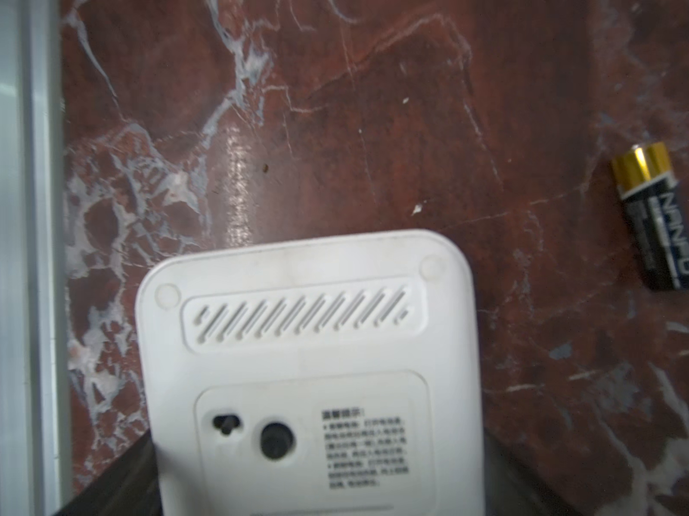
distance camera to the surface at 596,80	13 cm.
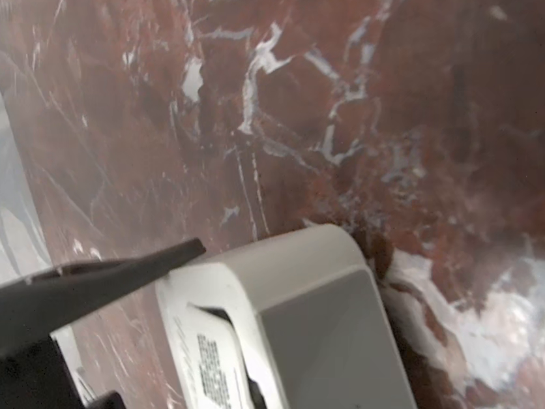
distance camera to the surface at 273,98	15 cm.
